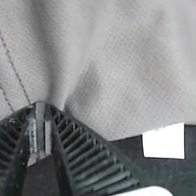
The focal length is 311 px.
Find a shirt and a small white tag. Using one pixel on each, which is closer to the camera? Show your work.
Shirt: at (131, 23), depth ≈ 15.9 cm
Small white tag: at (164, 141), depth ≈ 18.7 cm
Compare the depths: 15.9 < 18.7
Closer to the camera: shirt
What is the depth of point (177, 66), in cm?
16.0
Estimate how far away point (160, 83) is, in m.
0.162
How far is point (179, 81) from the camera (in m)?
0.161
